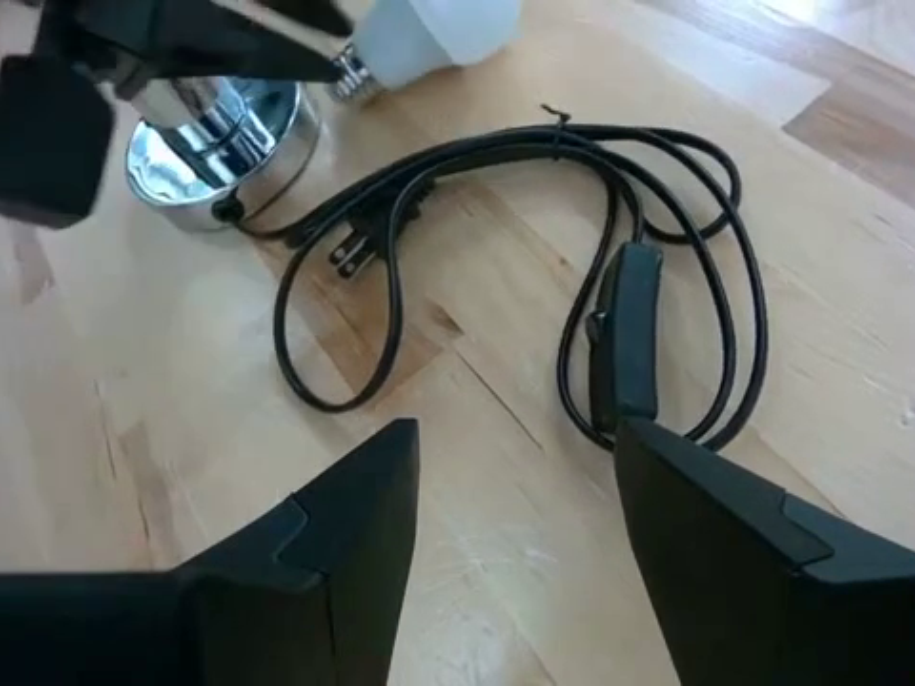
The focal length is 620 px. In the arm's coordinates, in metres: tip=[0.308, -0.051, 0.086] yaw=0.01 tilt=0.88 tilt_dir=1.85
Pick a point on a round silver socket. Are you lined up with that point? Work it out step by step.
Round silver socket: at (227, 147)
Going straight down, the gripper lands at: (608, 533)
Error right in the image ≈ -0.147 m
Error up in the image ≈ 0.167 m
Image right, in the arm's axes = (cos(yaw), sin(yaw)) = (cos(0.01), sin(0.01)) = (1.000, 0.010)
Image up, in the arm's axes = (-sin(yaw), cos(yaw)) = (-0.010, 1.000)
Move = error right · image right + error up · image up = -0.147 · (1.000, 0.010) + 0.167 · (-0.010, 1.000) = (-0.149, 0.166) m
New position = tip + move = (0.308, -0.051) + (-0.149, 0.166) = (0.159, 0.115) m
Length of the move = √((-0.149)² + 0.166²) = 0.223 m
Lined up (within 0.02 m)? 0.223 ≥ 0.02, so no
